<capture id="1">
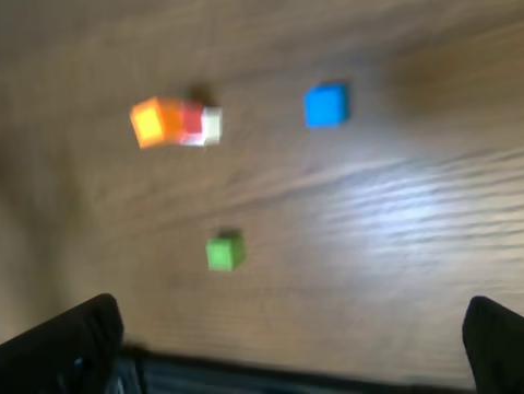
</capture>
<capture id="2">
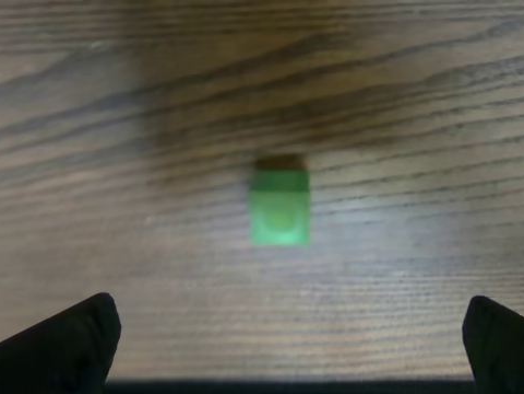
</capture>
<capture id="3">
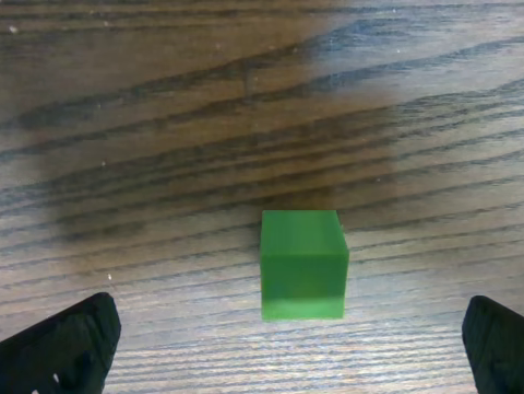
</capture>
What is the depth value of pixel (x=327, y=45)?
Roughly 0.102 metres from the viewpoint.

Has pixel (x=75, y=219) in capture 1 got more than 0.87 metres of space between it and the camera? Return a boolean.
false

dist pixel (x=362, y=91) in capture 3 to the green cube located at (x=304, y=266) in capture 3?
approx 0.055 metres

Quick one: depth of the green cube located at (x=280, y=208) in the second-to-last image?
Looks like 0.151 metres.

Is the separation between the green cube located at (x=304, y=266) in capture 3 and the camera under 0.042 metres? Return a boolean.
false

